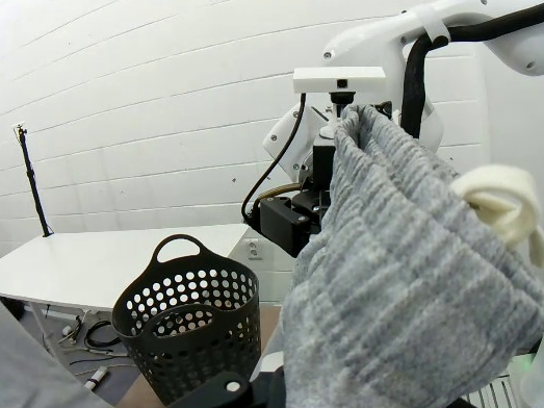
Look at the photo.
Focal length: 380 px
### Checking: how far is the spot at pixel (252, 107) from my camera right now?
The picture puts the spot at pixel (252, 107) at a depth of 1.69 m.

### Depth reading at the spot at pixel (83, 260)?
Along the camera's viewing axis, the spot at pixel (83, 260) is 1.27 m out.

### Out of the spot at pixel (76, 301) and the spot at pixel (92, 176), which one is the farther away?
Comparing how far the spot at pixel (76, 301) and the spot at pixel (92, 176) are from the camera, the farther is the spot at pixel (92, 176).

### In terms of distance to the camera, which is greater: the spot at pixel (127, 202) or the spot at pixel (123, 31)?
Of the spot at pixel (127, 202) and the spot at pixel (123, 31), the one with the larger depth is the spot at pixel (127, 202).

